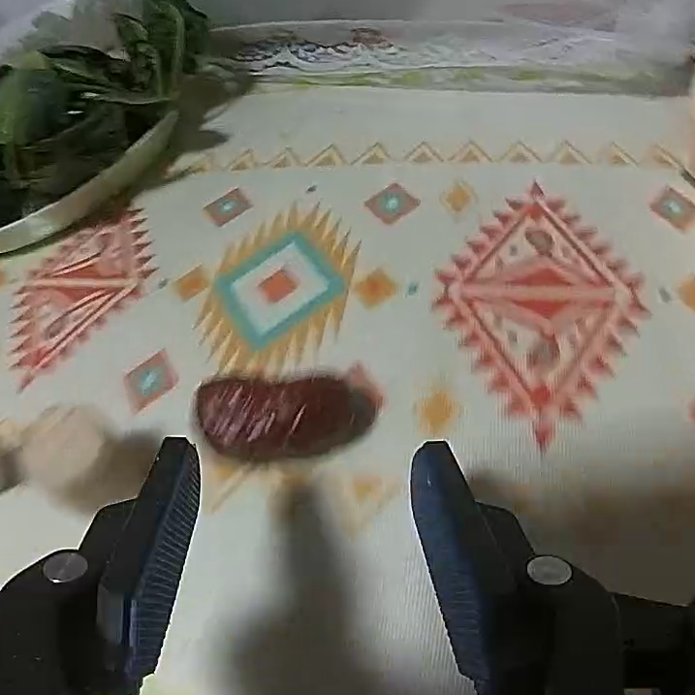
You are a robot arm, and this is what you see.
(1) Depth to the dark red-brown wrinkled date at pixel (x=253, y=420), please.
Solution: Its depth is about 15 centimetres.
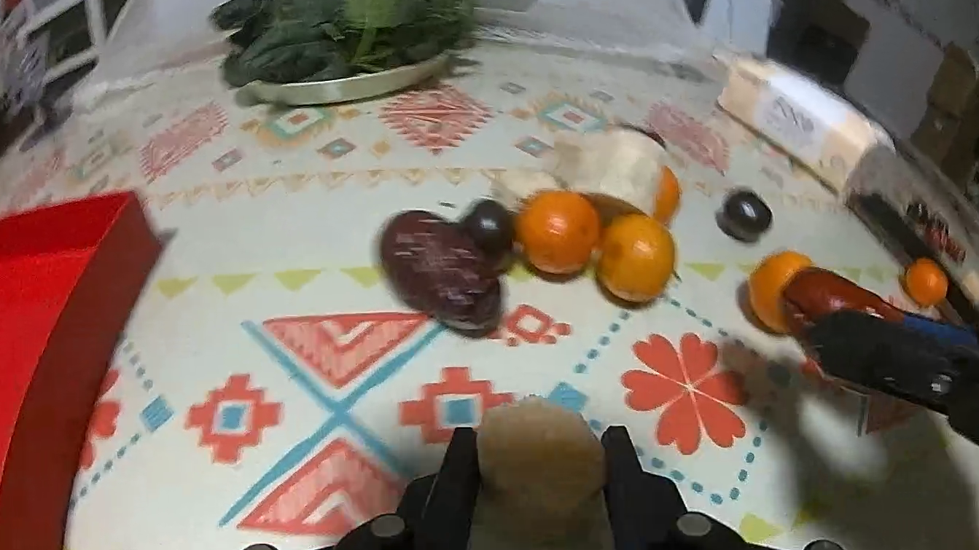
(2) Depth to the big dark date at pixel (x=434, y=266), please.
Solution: Its depth is about 14 centimetres.
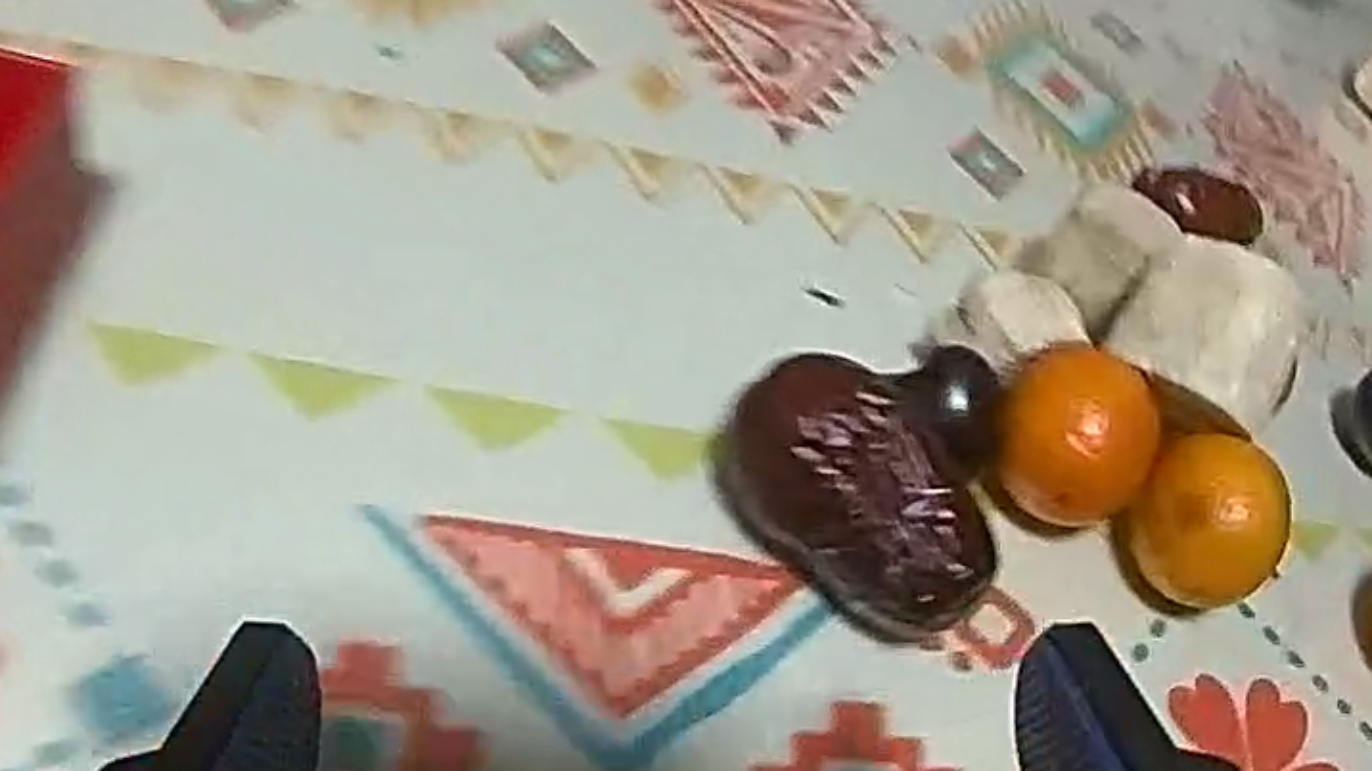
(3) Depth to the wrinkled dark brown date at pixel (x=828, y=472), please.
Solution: Its depth is about 18 centimetres.
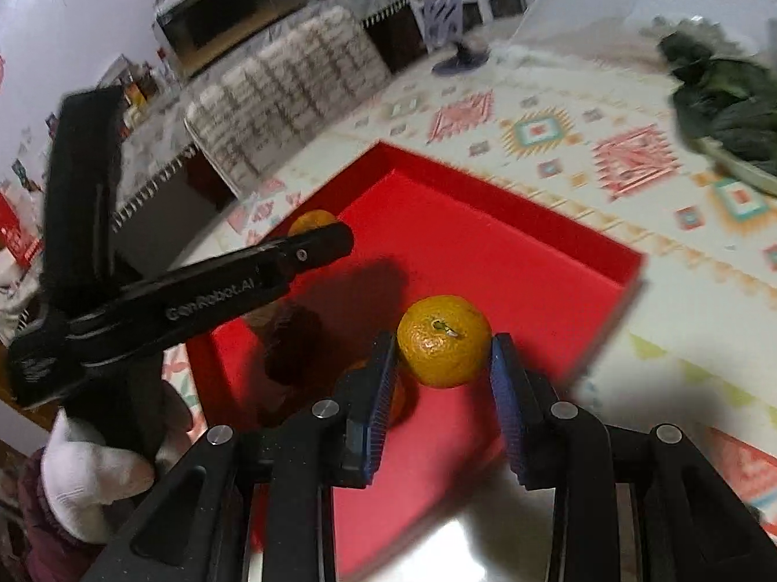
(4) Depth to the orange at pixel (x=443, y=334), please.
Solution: Its depth is about 11 centimetres.
